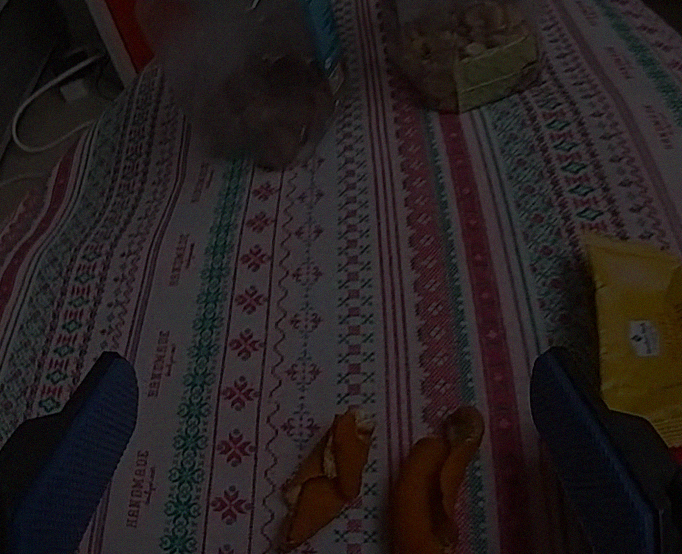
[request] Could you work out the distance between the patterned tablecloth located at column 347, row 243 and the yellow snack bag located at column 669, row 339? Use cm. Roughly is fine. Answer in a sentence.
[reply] My estimate is 18 cm.
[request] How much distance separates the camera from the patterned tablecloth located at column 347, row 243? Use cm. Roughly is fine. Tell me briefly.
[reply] 34 cm.
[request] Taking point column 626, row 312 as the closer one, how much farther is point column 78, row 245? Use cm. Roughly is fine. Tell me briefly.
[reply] Something like 13 cm.
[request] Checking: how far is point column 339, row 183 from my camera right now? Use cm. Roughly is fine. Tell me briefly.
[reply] Around 37 cm.
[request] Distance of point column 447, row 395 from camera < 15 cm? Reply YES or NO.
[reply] NO.
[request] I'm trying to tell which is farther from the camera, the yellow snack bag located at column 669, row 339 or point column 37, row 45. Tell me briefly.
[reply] Point column 37, row 45, I'd say.
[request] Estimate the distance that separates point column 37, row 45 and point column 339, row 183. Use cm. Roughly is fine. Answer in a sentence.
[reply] My estimate is 94 cm.
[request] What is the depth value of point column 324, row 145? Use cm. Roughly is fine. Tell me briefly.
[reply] Close to 39 cm.
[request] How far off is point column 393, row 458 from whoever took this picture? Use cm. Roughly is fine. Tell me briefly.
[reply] Roughly 26 cm.
